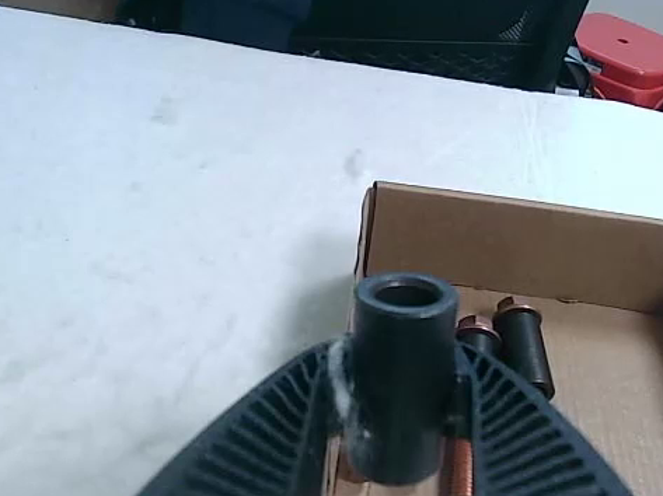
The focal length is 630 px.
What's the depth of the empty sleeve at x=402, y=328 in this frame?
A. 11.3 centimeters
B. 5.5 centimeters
A.
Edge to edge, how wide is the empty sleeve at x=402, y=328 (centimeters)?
1.9 centimeters.
